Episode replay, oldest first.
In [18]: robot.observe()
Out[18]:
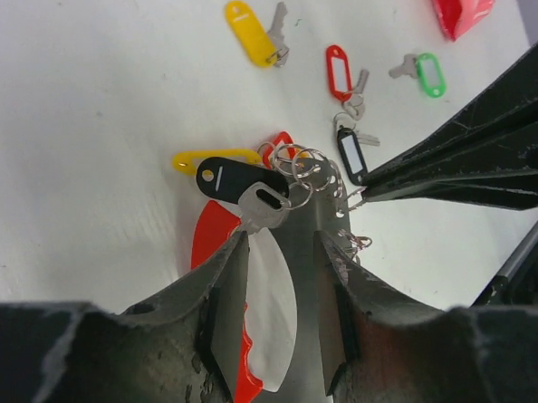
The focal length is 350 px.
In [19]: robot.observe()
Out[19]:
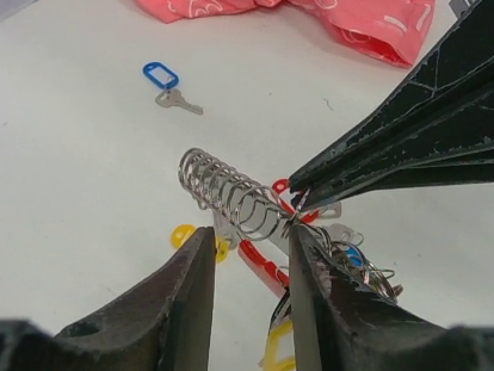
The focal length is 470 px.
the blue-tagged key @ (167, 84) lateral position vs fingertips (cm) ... 8.7 to the left
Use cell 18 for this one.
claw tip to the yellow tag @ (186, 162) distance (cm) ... 8.3
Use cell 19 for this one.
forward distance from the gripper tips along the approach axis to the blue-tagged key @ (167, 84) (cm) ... 29.4
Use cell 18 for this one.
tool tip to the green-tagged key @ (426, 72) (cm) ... 29.0
